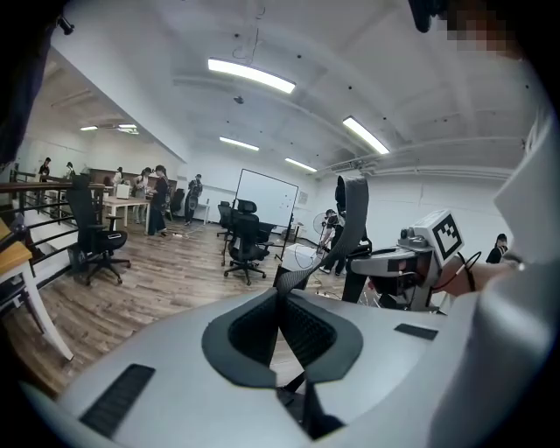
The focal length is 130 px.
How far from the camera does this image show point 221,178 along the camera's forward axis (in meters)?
4.761

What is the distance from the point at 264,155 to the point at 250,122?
1.729 m

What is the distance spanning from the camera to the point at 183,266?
1.768m

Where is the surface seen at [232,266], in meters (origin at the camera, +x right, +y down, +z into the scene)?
(-0.842, 0.770, 2.280)

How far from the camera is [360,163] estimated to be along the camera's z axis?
3.556 meters

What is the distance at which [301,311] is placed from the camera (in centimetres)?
7.7

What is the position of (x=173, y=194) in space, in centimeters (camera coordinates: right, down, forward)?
(-375.4, -106.9, 395.5)

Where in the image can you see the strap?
(306, 275)

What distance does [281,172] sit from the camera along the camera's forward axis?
5341 mm

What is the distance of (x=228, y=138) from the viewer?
3466 millimetres

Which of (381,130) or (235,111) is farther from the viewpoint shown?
(235,111)

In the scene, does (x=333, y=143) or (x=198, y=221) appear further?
(x=198, y=221)

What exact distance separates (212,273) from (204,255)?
25.93 inches

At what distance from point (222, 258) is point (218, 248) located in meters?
0.548

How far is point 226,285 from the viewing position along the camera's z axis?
1697 mm

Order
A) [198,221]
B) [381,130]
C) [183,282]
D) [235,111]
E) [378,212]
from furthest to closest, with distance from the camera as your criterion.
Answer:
[198,221] → [378,212] → [235,111] → [381,130] → [183,282]

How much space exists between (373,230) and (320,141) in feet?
10.551

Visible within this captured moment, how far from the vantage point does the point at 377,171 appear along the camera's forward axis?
131.04 inches
